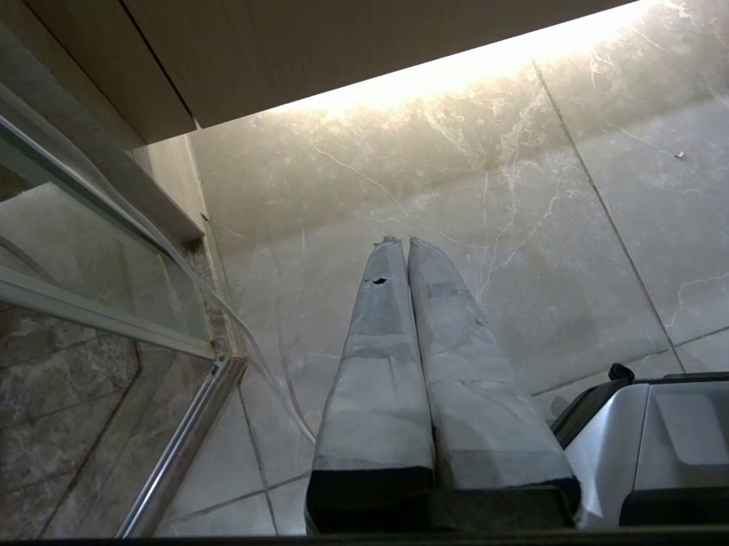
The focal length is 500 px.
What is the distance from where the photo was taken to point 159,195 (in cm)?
50.7

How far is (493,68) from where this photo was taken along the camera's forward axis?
30.21 inches

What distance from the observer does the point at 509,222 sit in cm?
70.0

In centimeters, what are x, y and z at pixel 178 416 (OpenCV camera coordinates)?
(-22.4, 17.4, 57.8)

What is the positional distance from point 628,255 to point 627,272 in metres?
0.026

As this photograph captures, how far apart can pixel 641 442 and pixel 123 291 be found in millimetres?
443

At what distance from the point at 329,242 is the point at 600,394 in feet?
1.301

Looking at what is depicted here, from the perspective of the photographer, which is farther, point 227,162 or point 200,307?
point 227,162

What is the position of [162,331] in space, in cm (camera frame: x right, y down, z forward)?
(-18.8, 5.6, 44.8)

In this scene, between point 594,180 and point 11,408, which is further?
point 594,180

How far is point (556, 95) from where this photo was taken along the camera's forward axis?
755 millimetres

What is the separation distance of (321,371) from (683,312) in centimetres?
49.7

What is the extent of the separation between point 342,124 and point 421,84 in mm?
139

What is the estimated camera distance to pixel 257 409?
61.9 cm

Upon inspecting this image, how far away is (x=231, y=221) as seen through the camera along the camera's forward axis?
27.39 inches

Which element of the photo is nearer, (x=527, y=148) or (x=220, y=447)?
(x=220, y=447)

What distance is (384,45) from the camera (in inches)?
19.15

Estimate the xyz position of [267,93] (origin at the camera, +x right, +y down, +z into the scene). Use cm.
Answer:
(-9.9, -18.0, 49.6)

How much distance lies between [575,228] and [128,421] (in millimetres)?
642

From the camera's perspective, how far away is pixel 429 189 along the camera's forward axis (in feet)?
2.341

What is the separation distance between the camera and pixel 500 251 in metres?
0.689
